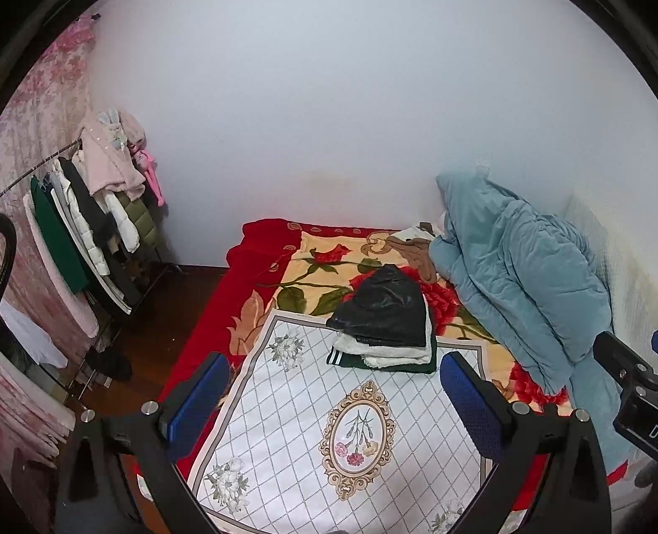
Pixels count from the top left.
Would you say the brown garment at [415, 252] sits under 2000 mm away from the camera?
A: No
B: Yes
=> B
is the blue quilt at [520, 271] behind the spot at [163, 95] depth-wise
A: No
B: Yes
=> A
How far would I have to move to get from the white cloth at [314, 421] to the blue quilt at [520, 271] in a straight line?
A: 1682 mm
B: 845 mm
=> B
Depth to the white cloth at [314, 421], please.
A: 270 mm
B: 408 mm
C: 617 mm
=> C
Which object has the greater depth, the spot at [119, 233] or the spot at [474, 353]?
A: the spot at [474, 353]
B: the spot at [119, 233]
=> B
